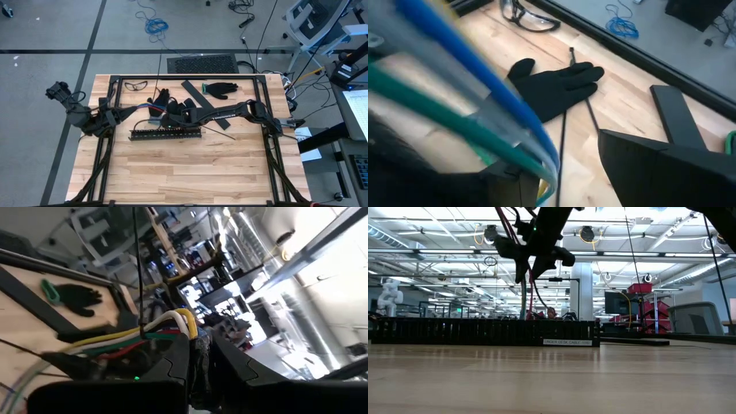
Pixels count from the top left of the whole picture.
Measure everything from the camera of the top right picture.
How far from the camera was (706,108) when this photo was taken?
1.050 ft

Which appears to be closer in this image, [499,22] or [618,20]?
[499,22]

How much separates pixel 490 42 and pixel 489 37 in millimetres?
15

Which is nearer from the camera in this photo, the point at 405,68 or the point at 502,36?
the point at 405,68

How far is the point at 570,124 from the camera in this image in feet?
0.912

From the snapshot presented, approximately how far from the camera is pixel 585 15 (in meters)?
1.836

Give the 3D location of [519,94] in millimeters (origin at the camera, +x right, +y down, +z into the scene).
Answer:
(-49, -15, 274)

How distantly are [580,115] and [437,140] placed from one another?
0.668ft

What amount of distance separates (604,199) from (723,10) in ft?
7.593

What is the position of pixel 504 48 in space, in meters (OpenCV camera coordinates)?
(-0.090, -0.104, 0.345)

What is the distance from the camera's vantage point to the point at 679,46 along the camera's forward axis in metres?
1.745

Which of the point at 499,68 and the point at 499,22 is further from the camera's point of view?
the point at 499,22

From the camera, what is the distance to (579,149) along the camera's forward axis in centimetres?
25.9

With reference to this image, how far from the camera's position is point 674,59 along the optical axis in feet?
5.415

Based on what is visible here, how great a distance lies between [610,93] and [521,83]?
0.494 ft

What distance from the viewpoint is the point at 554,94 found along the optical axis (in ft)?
0.922

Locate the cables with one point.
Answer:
(483, 98)

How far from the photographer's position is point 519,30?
1.236ft
